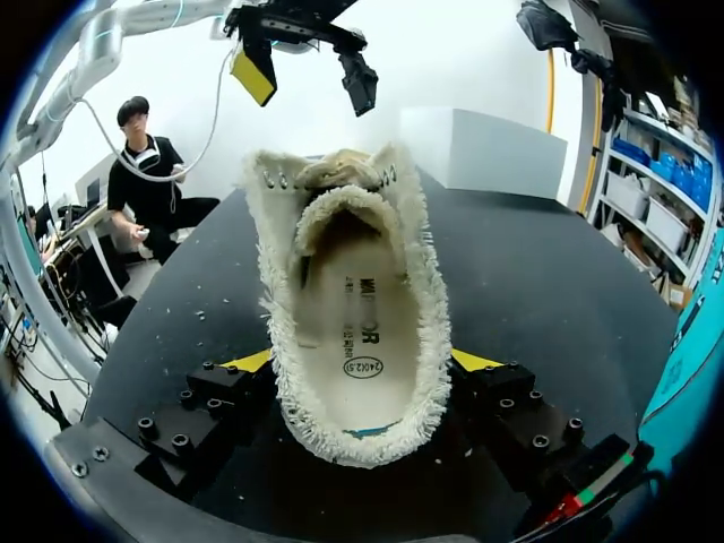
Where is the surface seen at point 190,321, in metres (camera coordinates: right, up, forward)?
(-0.131, -0.040, 0.144)

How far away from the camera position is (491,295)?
16.5 cm

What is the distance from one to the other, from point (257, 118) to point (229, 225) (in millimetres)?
1343

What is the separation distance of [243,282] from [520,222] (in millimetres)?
341

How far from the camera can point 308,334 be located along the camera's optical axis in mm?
111

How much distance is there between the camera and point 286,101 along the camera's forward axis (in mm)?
1127

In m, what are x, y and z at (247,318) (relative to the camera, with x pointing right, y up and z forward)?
(-0.081, -0.034, 0.150)

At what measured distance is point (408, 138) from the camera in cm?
55.8

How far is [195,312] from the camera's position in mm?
152

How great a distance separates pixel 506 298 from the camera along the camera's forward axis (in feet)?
0.531

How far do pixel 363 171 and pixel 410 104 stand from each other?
1428 mm

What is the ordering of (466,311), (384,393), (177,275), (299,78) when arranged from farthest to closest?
(299,78) > (177,275) > (466,311) > (384,393)

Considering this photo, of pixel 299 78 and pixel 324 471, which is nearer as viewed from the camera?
pixel 324 471

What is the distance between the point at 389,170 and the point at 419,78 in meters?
1.507

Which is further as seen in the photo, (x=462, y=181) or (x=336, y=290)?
(x=462, y=181)

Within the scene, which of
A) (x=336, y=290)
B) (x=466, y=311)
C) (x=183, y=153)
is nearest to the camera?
(x=336, y=290)

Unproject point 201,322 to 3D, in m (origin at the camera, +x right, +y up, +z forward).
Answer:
(-0.119, -0.040, 0.144)

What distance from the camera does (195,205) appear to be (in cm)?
103.5

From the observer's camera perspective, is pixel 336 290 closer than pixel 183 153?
Yes

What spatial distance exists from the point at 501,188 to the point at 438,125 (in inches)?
6.46

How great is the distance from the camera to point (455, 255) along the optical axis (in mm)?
210

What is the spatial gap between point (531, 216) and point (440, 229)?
18.2 centimetres

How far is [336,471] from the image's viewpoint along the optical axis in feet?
0.253
